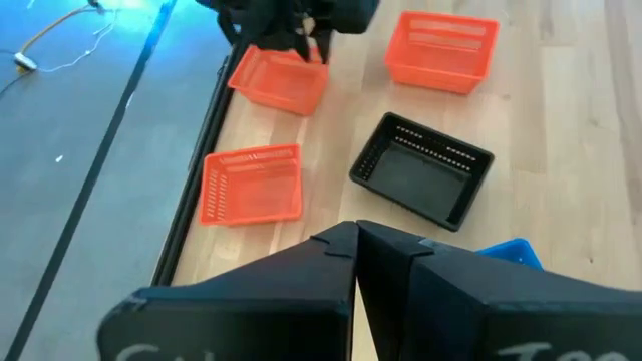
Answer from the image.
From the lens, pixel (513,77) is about 54.5 centimetres away.
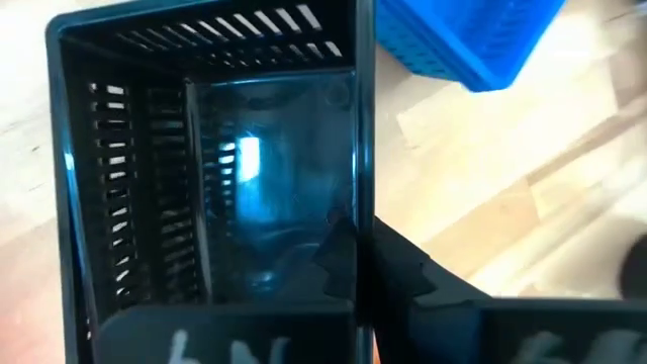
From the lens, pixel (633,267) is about 29.6 centimetres away.
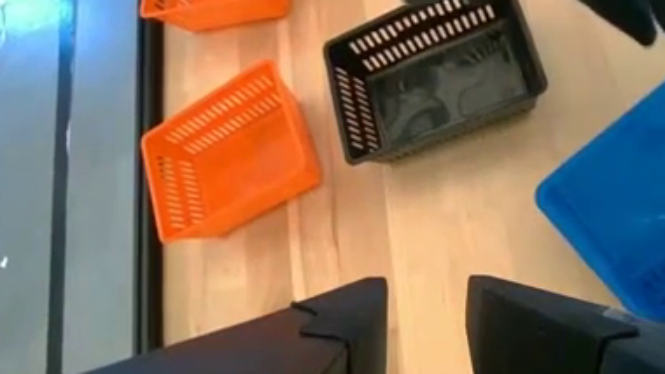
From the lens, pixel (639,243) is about 37.1 centimetres away.
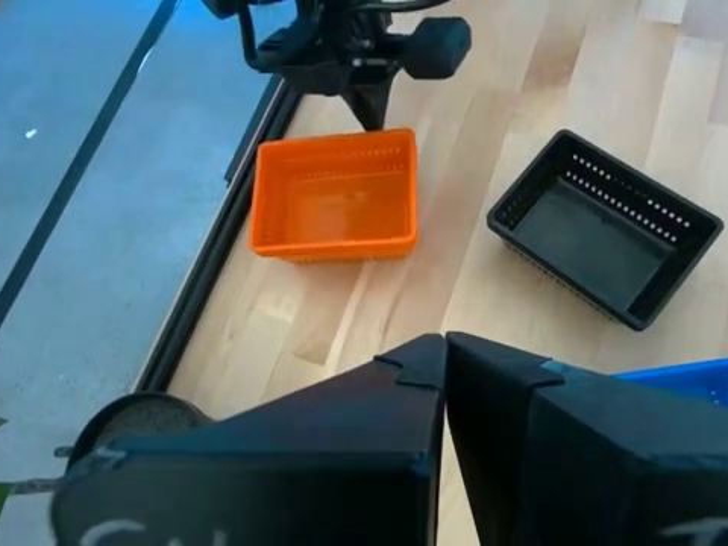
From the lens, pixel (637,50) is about 53.3 centimetres away.
